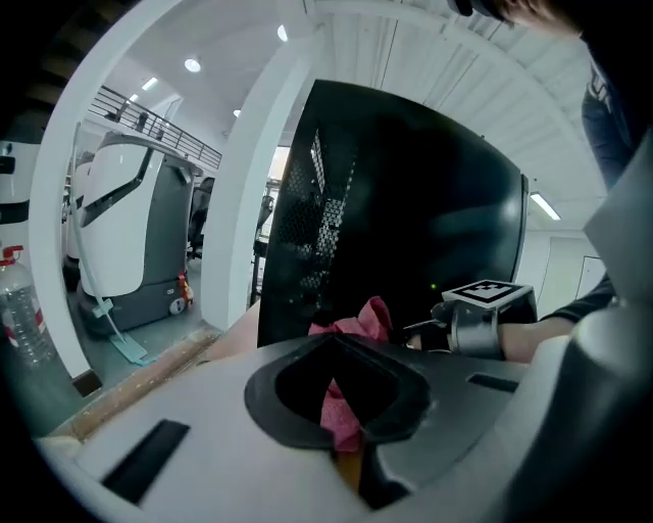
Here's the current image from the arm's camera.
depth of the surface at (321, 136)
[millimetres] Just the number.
151
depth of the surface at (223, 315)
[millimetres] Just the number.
865
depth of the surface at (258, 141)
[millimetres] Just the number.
727
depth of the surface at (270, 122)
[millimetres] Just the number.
747
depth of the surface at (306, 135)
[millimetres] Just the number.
147
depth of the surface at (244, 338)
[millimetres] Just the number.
357
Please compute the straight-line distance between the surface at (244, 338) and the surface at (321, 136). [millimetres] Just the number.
471
